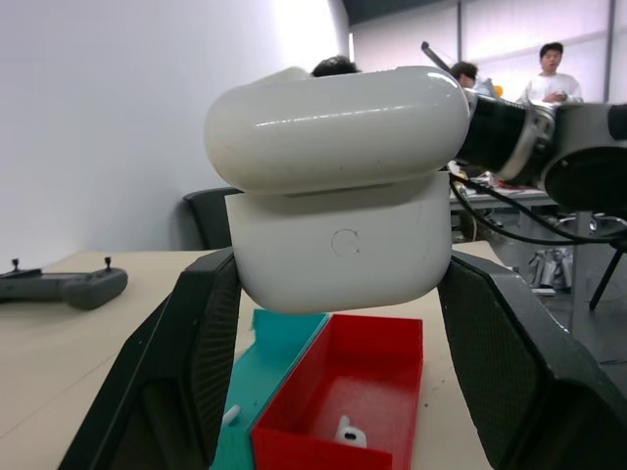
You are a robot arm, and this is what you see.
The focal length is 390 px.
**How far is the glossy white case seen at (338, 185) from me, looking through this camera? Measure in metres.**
~0.076 metres

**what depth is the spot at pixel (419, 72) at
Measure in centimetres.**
~7.2 centimetres

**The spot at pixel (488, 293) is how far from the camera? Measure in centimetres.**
~7.2 centimetres

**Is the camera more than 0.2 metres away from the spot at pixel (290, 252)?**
No

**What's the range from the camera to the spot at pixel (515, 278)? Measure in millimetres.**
~74 millimetres

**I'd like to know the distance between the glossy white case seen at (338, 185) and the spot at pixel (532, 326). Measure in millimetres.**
~41 millimetres

